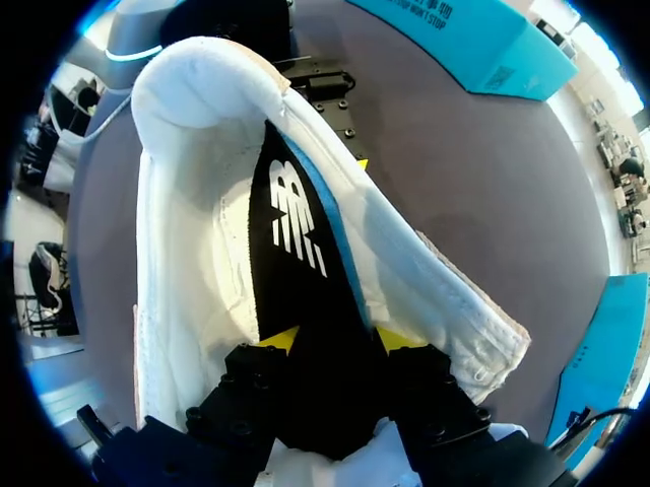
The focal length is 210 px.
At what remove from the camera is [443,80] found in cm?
17.0

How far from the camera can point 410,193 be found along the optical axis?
149 mm

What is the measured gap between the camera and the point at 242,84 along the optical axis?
0.148ft

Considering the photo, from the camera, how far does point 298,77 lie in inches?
3.53

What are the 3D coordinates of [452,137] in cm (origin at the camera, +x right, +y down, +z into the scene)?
(10.5, -10.4, 15.9)

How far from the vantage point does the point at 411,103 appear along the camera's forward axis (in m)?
0.161

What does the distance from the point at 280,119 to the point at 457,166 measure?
0.156 metres

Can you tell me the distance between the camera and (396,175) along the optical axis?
15.0cm

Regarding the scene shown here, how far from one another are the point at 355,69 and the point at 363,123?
8.4cm

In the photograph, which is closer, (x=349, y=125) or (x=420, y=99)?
(x=349, y=125)

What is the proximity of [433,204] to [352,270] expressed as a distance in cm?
9.5

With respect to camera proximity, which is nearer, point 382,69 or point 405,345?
point 405,345

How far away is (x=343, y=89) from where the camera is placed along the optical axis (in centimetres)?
10.1

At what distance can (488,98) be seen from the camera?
17.3cm

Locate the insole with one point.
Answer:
[296, 224]

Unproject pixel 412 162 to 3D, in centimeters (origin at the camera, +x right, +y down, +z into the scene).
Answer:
(5.8, -6.9, 15.2)

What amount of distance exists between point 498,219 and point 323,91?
0.566ft
